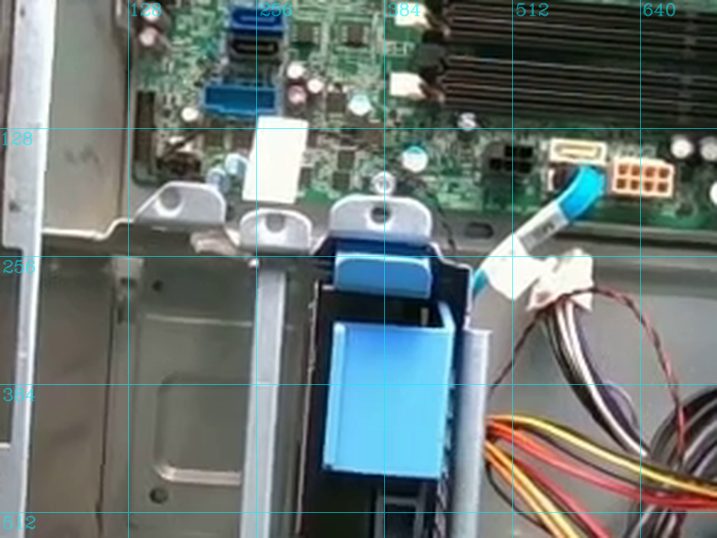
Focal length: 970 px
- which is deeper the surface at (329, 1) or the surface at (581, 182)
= surface at (329, 1)
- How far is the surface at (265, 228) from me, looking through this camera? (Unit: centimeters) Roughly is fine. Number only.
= 17
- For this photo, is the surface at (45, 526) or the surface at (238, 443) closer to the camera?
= surface at (45, 526)
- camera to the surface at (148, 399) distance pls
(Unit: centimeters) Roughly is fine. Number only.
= 32
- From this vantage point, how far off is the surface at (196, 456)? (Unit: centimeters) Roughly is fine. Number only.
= 32
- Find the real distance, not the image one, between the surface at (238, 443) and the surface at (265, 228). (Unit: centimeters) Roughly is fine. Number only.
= 17
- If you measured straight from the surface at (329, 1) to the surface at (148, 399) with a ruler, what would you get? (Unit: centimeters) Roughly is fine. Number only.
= 14
